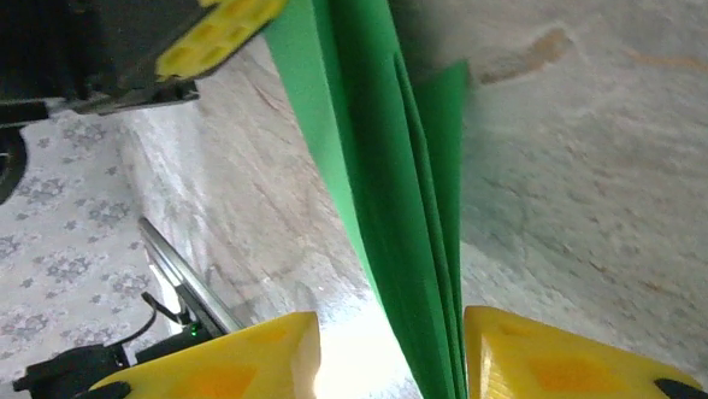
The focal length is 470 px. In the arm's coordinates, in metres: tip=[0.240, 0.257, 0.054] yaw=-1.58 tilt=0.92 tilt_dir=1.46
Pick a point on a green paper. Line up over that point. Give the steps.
Green paper: pixel (391, 177)
Spot straight below the gripper: (518, 260)
Offset right in the image ~ -0.036 m
Offset up in the image ~ 0.014 m
Image right, in the arm's axes = (cos(yaw), sin(yaw)) = (cos(-1.58), sin(-1.58)) = (-0.009, -1.000)
Image up, in the arm's axes = (-sin(yaw), cos(yaw)) = (1.000, -0.009)
Move = offset right * image right + offset up * image up = -0.036 * (-0.009, -1.000) + 0.014 * (1.000, -0.009) = (0.014, 0.036) m
New position = tip + move = (0.240, 0.257) + (0.014, 0.036) = (0.254, 0.293) m
Length of the move = sqrt(0.014**2 + 0.036**2) = 0.039 m
Lined up before the move (within 0.02 m)? 0.039 >= 0.02, so no
